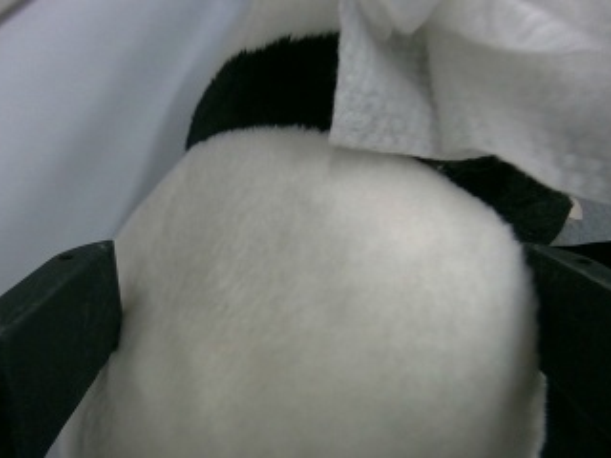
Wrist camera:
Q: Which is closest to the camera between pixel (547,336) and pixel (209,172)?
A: pixel (547,336)
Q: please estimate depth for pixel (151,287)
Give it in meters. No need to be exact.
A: about 0.09 metres
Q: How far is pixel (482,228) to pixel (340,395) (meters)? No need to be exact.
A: about 0.04 metres
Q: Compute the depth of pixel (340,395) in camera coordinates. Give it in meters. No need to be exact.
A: about 0.08 metres
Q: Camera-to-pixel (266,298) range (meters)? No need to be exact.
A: about 0.08 metres
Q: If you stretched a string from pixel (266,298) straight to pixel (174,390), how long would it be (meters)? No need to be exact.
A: about 0.03 metres
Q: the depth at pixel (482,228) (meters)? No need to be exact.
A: about 0.09 metres
